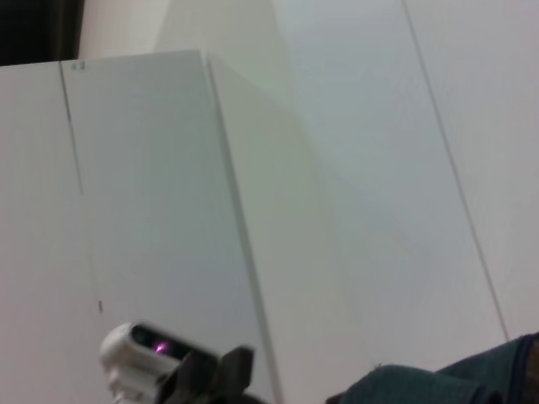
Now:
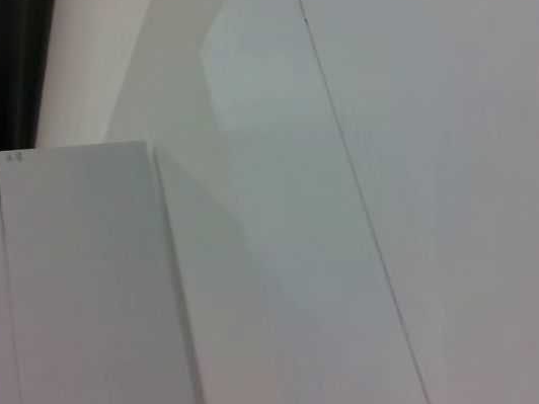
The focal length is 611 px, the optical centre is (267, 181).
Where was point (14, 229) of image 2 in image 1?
[83, 133]
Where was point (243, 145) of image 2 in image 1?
[304, 45]
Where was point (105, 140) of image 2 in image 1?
[155, 52]
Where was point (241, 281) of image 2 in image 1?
[301, 175]
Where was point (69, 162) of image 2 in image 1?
[129, 70]
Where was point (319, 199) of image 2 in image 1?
[383, 91]
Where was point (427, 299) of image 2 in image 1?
[488, 171]
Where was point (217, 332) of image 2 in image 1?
[276, 224]
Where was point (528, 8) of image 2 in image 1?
out of view
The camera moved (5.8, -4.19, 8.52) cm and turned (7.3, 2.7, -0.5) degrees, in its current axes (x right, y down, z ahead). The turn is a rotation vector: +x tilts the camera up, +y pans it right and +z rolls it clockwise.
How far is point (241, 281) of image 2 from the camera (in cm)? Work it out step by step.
In image 1: (301, 175)
Lens distortion: small
With the camera's turn undone = (301, 175) rotated by (-7.3, -2.7, 0.5) degrees = (272, 253)
Disparity in x = 272 - 241 = 31 px
Pixels from centre = 272 - 267 = 5 px
Depth = (focal length · move right - pixels from centre · move ahead) / disparity = (611 · 5.8 - 5 · 8.52) / 31 = (3543.8 - 42.6) / 31 = 3501.2 / 31 = 112.9 cm
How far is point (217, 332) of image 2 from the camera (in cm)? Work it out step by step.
In image 1: (276, 224)
Lens distortion: small
With the camera's turn undone = (276, 224) rotated by (-7.3, -2.7, 0.5) degrees = (246, 303)
Disparity in x = 246 - 217 = 29 px
Pixels from centre = 246 - 267 = -21 px
Depth = (focal length · move right - pixels from centre · move ahead) / disparity = (611 · 5.8 - (-21) · 8.52) / 29 = (3543.8 - (-178.92)) / 29 = 3722.72 / 29 = 128.4 cm
